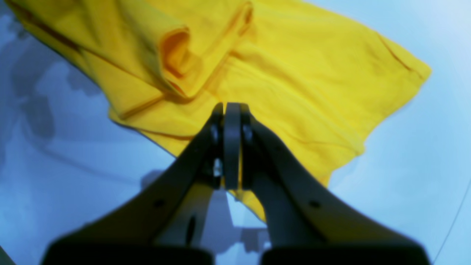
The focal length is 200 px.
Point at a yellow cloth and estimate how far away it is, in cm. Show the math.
Pixel: (313, 104)
Edge pixels: (36, 37), (395, 110)
Size in pixels = √((395 - 36)² + (110 - 37)²) = 366 px
Physical size ≈ 37.5 cm
Distance = focal length · physical size / size in pixels = 200 · 37.5 / 366 = 20.5 cm
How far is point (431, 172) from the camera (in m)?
0.20
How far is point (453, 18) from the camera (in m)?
0.22
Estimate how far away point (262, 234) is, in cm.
18.8
